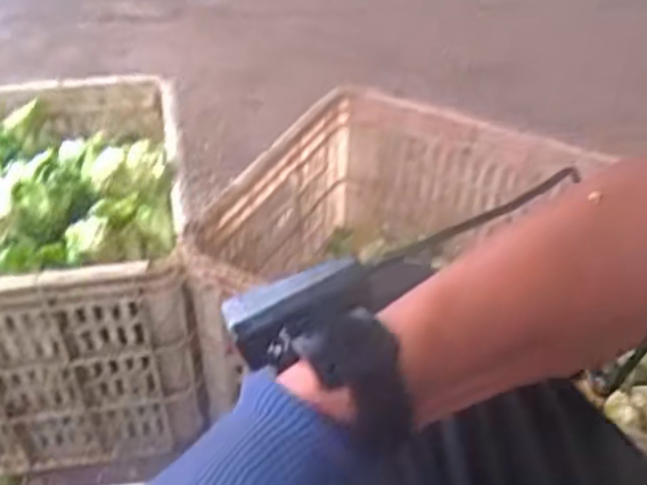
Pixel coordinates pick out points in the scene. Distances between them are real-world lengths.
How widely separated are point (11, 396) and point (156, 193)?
249mm

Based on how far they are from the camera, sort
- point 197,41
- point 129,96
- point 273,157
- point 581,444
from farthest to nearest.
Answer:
1. point 197,41
2. point 129,96
3. point 273,157
4. point 581,444

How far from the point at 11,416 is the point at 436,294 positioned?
57.4cm

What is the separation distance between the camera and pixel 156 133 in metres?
0.937

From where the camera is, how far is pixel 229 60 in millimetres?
1398

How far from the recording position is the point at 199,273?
2.138ft

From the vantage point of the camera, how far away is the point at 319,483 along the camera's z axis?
284mm

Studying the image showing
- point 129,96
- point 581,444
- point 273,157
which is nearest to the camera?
point 581,444

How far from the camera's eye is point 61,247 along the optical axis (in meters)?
0.689

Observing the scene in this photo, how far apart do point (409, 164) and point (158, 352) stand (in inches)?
13.36

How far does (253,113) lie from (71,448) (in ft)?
1.960

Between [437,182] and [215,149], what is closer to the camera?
[437,182]

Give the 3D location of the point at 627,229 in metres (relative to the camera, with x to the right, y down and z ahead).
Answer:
(0.130, -0.004, 0.339)

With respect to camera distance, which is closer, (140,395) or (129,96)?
(140,395)

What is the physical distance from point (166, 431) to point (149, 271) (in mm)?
226

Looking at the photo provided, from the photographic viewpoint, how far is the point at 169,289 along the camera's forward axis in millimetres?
684

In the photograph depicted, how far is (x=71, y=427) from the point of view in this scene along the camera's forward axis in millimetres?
779

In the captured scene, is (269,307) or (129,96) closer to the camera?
(269,307)

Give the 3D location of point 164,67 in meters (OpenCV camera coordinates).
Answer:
(-0.290, -0.305, 1.417)

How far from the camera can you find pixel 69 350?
0.701 meters

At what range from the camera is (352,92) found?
2.767 feet

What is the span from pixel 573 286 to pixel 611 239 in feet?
0.084

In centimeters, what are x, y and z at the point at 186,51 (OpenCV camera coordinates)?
(-24.4, -32.6, 139.2)
